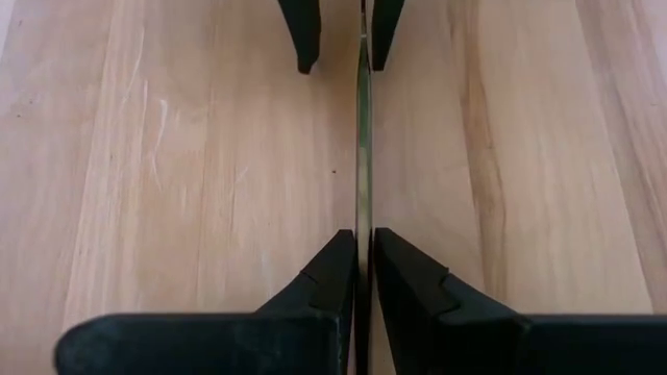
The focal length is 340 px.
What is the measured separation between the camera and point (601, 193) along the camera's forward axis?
106 mm

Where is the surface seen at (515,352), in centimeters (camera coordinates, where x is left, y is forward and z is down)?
(-2.1, 3.9, 1.9)

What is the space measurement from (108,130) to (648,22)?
200 millimetres

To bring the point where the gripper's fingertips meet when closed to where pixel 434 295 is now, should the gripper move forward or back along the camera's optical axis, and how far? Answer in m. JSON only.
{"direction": "back", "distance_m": 0.044}

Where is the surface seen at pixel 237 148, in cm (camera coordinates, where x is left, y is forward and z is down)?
(3.5, 12.0, -1.5)

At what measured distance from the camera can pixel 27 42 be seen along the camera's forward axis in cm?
14.0

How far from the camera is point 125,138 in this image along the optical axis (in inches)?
4.90

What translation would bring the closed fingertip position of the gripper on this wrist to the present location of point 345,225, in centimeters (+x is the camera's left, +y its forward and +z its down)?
(0.7, 0.0, -0.8)

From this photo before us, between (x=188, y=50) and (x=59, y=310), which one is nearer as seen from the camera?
(x=59, y=310)

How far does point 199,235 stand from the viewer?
113 mm

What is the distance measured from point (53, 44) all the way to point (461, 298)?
0.179 m

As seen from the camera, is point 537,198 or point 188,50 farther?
point 188,50

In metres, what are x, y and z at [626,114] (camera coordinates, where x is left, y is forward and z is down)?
(-0.097, 0.112, -0.026)

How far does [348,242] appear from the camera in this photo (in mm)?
94

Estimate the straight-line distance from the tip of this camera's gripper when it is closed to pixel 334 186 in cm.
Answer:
2.3

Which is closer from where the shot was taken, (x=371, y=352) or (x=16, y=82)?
(x=371, y=352)

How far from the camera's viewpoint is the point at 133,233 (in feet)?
0.376

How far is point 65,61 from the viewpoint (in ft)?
0.445

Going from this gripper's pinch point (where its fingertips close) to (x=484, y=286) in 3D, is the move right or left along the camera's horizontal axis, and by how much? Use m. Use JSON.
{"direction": "right", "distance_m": 0.034}

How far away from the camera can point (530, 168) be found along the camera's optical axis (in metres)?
0.109

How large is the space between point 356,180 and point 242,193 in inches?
1.54

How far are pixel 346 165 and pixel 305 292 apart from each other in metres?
0.058

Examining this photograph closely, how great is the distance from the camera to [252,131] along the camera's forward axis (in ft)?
0.396

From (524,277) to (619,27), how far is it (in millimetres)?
98

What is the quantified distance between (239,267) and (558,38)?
5.42 inches
